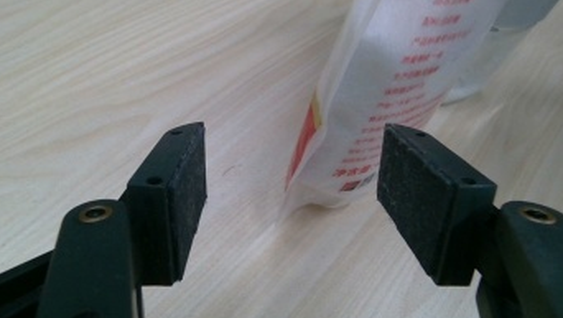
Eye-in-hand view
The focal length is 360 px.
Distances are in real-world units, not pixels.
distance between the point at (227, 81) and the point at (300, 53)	0.07m
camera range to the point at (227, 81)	0.24m
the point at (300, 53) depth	0.27m
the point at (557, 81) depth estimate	0.31m
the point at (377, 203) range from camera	0.20m
